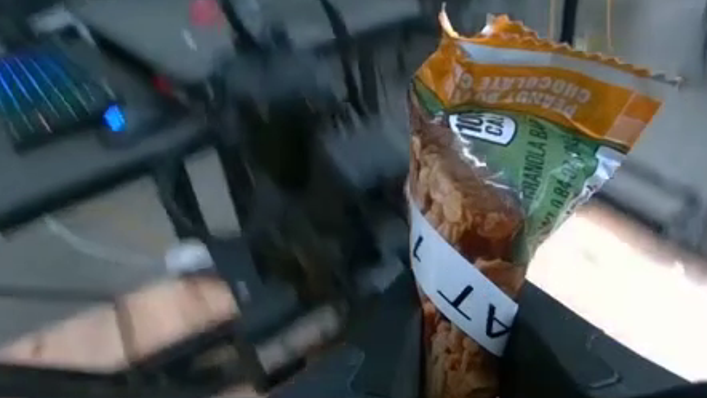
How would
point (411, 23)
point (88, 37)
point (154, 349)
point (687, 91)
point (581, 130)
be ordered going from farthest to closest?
point (687, 91), point (88, 37), point (411, 23), point (154, 349), point (581, 130)

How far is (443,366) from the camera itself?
8.5 centimetres

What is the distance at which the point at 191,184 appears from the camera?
74.8 cm

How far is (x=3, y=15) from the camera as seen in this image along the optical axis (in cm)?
267.9

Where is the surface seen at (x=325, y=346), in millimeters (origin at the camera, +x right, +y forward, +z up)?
(-14, 274, -77)

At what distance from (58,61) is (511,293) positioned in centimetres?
108.9

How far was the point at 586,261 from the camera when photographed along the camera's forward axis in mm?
554

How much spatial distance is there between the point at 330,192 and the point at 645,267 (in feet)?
1.357

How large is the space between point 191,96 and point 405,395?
2.481 ft

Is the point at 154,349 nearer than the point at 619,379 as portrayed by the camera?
No

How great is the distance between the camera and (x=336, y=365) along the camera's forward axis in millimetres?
66

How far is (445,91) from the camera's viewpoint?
0.085 m

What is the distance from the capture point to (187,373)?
48.0 centimetres

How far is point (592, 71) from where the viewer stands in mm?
81

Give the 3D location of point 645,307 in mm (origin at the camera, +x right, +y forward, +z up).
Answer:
(293, 491, -109)

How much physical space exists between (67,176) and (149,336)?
300 mm

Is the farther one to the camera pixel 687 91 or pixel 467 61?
pixel 687 91

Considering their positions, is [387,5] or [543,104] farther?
[387,5]

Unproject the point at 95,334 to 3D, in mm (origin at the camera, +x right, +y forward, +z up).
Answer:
(-261, 554, -139)

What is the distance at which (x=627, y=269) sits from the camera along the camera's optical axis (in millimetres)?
537

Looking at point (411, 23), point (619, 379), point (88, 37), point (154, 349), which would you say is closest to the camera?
point (619, 379)

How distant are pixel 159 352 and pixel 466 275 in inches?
18.76

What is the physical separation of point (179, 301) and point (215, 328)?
0.071m
